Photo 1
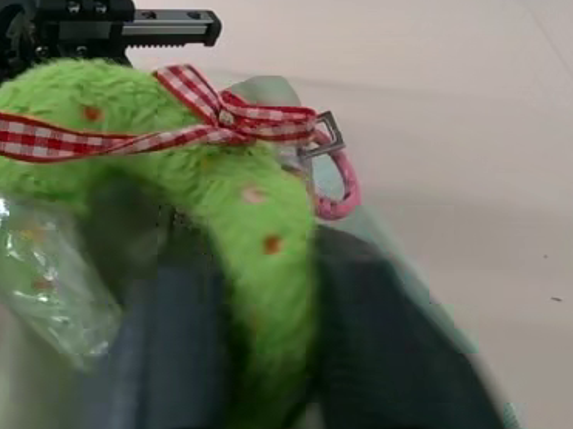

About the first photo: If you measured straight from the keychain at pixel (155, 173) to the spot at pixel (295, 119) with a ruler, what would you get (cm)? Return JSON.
{"value_cm": 2.6}
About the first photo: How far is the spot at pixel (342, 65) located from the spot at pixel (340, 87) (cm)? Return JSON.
{"value_cm": 3.0}
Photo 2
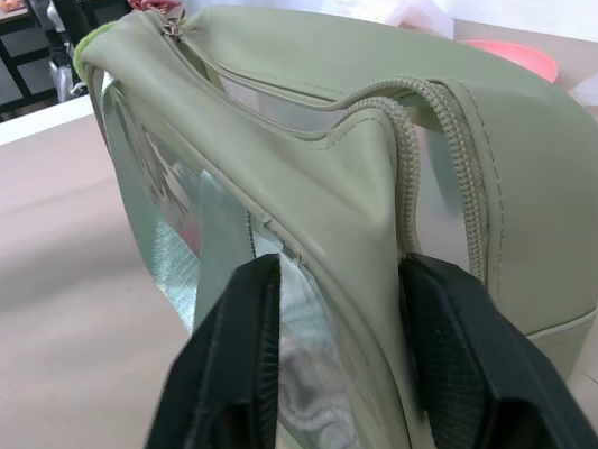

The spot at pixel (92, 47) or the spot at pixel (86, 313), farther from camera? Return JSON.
{"value": "spot at pixel (86, 313)"}
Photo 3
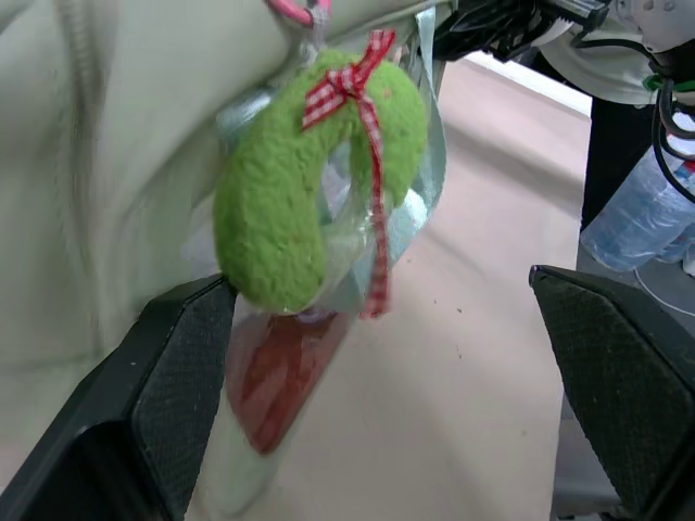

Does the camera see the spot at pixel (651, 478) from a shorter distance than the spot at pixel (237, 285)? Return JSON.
{"value": true}
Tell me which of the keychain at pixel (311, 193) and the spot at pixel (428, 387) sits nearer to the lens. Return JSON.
{"value": "keychain at pixel (311, 193)"}
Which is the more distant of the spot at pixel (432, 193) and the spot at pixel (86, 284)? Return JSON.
{"value": "spot at pixel (432, 193)"}
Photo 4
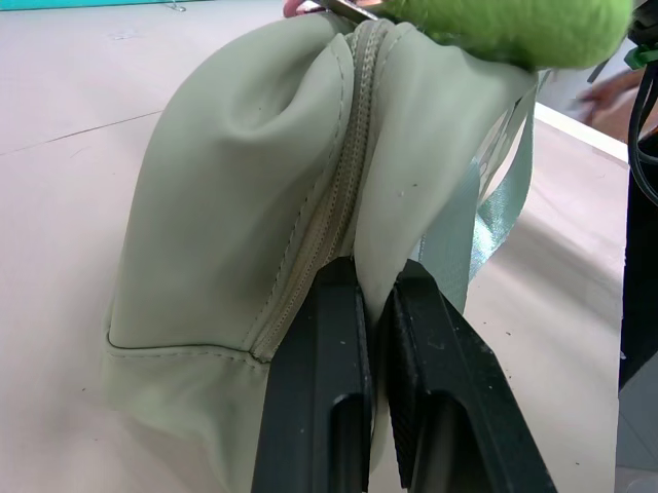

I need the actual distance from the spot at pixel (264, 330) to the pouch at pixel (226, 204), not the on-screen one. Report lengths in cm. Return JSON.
{"value_cm": 3.5}
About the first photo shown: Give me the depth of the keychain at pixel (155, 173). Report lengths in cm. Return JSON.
{"value_cm": 9.0}
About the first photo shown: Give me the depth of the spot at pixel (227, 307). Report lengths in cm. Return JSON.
{"value_cm": 7.5}
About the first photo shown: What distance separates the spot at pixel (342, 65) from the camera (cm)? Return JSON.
{"value_cm": 43.9}
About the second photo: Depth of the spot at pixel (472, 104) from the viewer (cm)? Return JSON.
{"value_cm": 8.7}
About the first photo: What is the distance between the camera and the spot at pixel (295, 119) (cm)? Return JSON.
{"value_cm": 10.2}
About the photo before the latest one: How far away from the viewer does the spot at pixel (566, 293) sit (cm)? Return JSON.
{"value_cm": 8.8}
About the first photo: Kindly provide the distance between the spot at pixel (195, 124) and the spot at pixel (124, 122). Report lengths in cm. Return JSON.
{"value_cm": 1.1}
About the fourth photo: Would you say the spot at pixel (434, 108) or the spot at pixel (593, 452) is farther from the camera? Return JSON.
{"value": "spot at pixel (593, 452)"}
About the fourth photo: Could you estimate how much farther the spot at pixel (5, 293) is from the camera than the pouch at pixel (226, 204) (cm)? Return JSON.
{"value_cm": 9.0}
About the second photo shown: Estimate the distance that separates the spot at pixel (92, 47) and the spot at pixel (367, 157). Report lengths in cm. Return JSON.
{"value_cm": 14.7}
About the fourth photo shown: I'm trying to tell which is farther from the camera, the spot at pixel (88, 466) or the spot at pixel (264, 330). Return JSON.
{"value": "spot at pixel (88, 466)"}
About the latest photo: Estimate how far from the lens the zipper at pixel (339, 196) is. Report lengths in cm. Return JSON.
{"value_cm": 9.3}
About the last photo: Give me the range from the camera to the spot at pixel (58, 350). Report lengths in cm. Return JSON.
{"value_cm": 16.7}
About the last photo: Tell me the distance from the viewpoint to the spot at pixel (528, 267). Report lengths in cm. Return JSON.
{"value_cm": 31.3}
